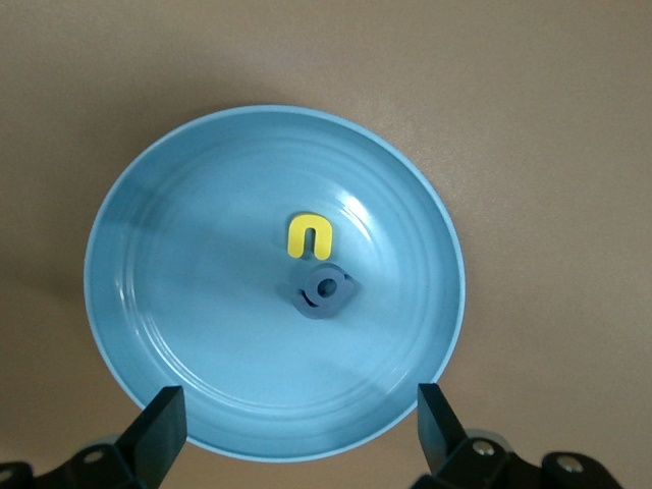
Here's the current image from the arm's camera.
Input: what correction lines the end effector up with the sky blue plate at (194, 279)? horizontal and vertical
Answer in cm. Use a full sentence.
Output: Pointing the fingers straight at the sky blue plate calls for a shift of 6.3 centimetres to the left and 3.5 centimetres up.
Input: For alignment with the yellow arch-shaped letter, how should the TCP move sideways and vertically in the tool frame (cm)? Use a full sentence.
Output: Aiming the tool tip at the yellow arch-shaped letter without moving forward requires 0.3 centimetres to the left and 6.6 centimetres up.
Input: How far must you still advance to be level with the yellow arch-shaped letter (cm)? Use a full sentence.
Output: In the pointing direction, the distance still to close between the jaws and the yellow arch-shaped letter is 5.2 centimetres.
Input: Determine the axial distance between the fingertips and the sky blue plate. Answer in cm. Use a full sentence.
Output: For the fingertips to be even with the sky blue plate, the arm must advance 6.0 centimetres.
